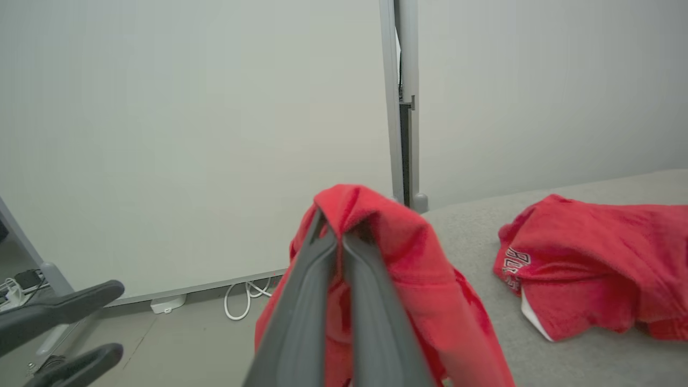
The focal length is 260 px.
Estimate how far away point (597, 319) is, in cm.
19.4
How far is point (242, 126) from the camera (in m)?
0.60
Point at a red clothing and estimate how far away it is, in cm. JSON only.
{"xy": [593, 257], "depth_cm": 18.4}
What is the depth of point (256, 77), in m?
0.56
